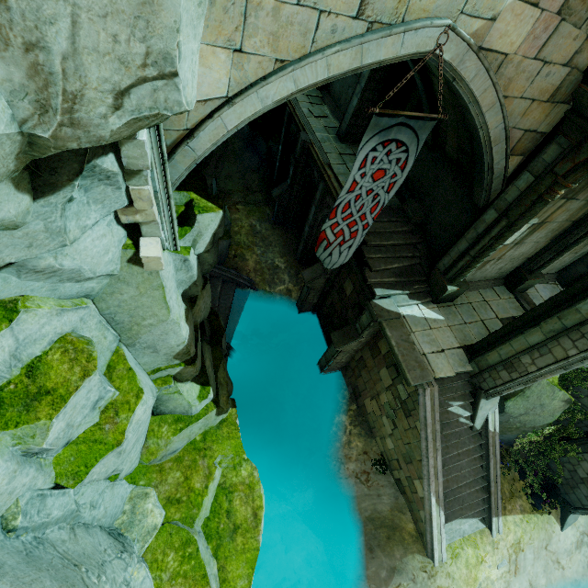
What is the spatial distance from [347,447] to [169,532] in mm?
7228

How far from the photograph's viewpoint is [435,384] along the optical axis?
9.20 meters

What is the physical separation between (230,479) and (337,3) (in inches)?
434

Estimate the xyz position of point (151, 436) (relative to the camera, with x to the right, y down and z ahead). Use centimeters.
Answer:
(-392, 392, 807)

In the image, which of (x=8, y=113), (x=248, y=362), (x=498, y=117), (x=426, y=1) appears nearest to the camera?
(x=8, y=113)

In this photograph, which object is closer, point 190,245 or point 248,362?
point 190,245

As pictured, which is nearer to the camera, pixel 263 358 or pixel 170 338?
pixel 170 338

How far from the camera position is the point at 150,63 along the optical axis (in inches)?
92.4

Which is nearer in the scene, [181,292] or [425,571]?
[181,292]

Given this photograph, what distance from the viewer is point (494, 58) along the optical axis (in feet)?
18.2

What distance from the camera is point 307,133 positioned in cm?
1416

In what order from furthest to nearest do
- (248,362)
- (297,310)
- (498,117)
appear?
(297,310) → (248,362) → (498,117)

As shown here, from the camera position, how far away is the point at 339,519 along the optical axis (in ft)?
36.7

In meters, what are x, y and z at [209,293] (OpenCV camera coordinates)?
(-2.64, -0.01, 9.15)

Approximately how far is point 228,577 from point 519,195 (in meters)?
12.6

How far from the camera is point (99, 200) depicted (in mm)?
4551

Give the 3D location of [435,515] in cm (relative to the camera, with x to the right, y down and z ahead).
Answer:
(450, 708, 938)

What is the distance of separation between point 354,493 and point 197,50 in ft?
44.7

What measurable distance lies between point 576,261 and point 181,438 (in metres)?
17.2

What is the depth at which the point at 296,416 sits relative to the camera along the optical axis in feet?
42.4

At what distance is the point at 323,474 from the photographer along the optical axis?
11.8m

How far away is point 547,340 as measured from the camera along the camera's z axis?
7.57m

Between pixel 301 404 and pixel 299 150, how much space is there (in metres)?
12.0
